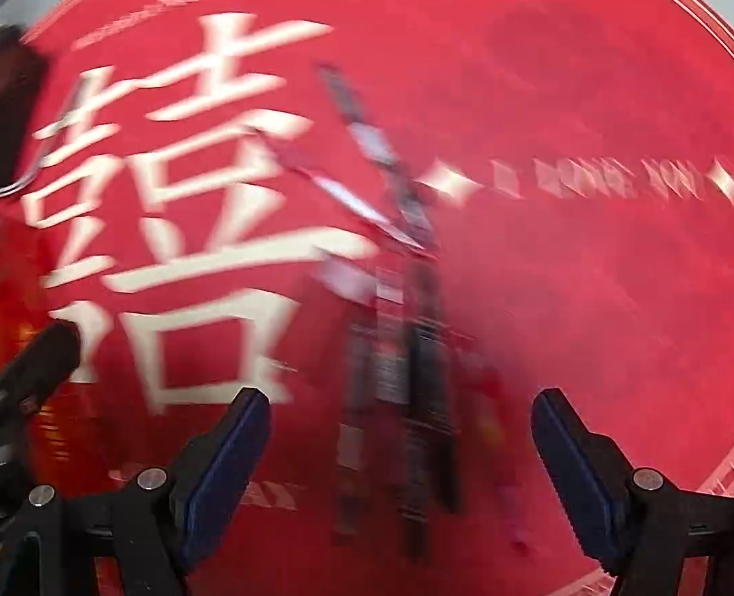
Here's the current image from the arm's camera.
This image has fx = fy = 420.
<question>How far from the camera would you say the surface at (347, 253) is?</question>
<answer>22.7 cm</answer>
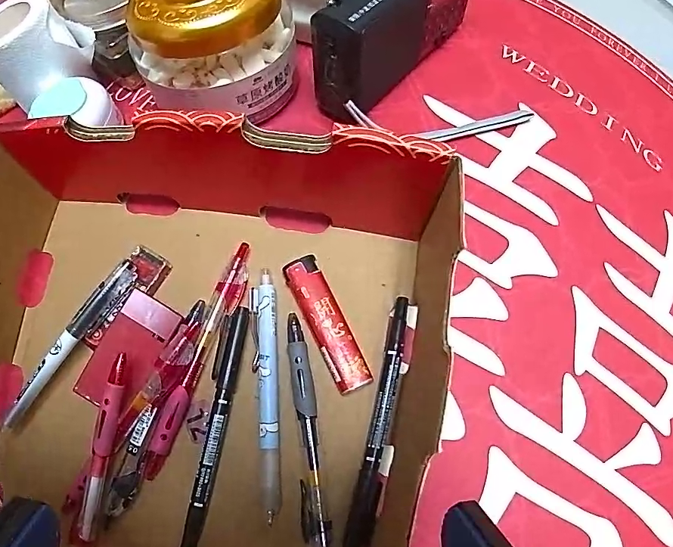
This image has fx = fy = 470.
<question>How far from the camera would you say the surface at (514, 414) is?</question>
<answer>24.3 cm</answer>
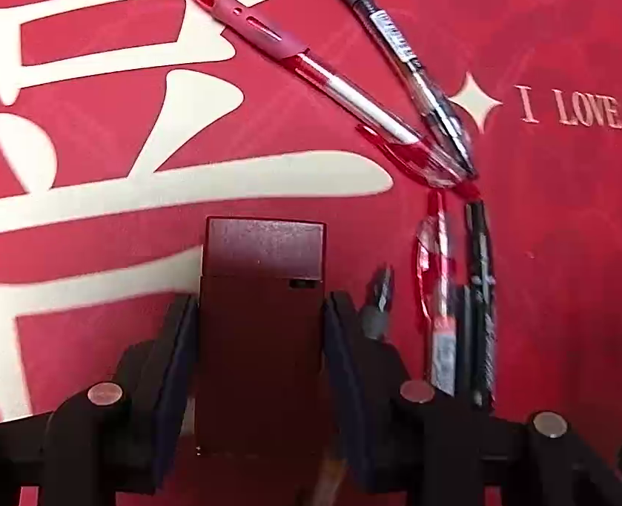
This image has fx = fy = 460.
<question>How far from the camera would you say the surface at (508, 315) is?</question>
<answer>17.9 cm</answer>
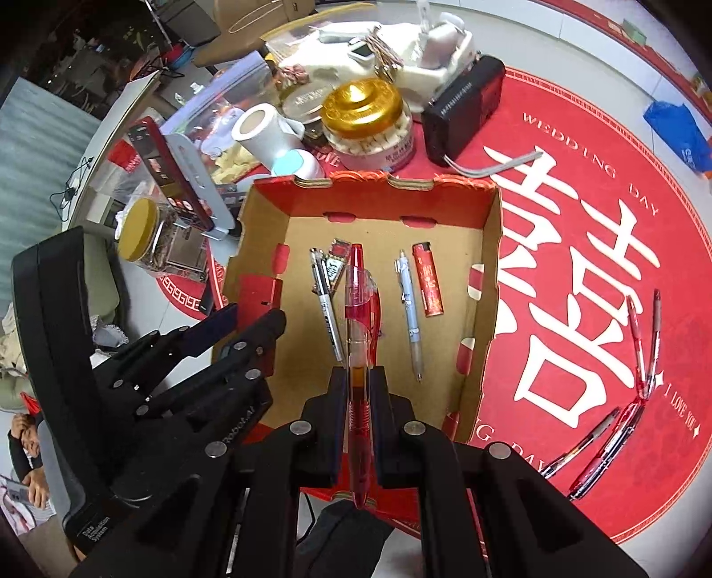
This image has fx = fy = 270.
<question>How far from the camera would you say the surface at (251, 334) is?</question>
<answer>14.4 cm</answer>
